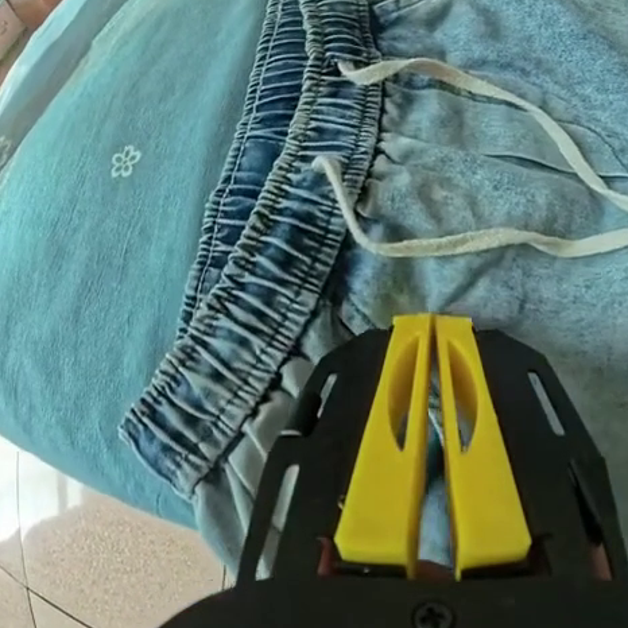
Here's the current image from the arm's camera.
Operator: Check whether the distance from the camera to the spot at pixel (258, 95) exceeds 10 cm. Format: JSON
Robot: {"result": true}
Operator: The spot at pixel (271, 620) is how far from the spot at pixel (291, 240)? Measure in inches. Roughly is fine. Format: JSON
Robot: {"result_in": 7}
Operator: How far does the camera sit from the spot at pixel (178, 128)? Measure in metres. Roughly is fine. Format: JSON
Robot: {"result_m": 0.25}
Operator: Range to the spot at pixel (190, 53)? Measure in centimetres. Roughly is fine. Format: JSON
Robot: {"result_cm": 26}
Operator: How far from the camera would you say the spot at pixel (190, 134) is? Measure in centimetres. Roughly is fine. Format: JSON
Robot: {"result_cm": 25}
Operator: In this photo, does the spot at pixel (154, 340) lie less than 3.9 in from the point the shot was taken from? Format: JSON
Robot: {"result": false}
